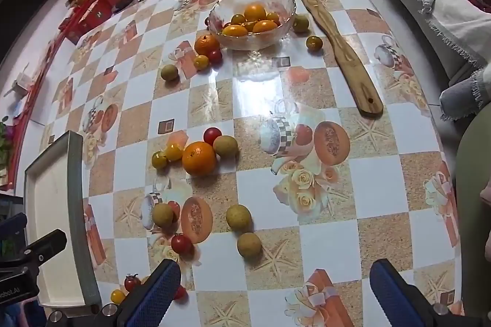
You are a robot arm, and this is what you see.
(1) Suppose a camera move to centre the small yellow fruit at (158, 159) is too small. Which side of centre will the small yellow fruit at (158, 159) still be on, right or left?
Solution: left
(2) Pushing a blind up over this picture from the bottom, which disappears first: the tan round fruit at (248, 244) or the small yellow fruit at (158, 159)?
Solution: the tan round fruit
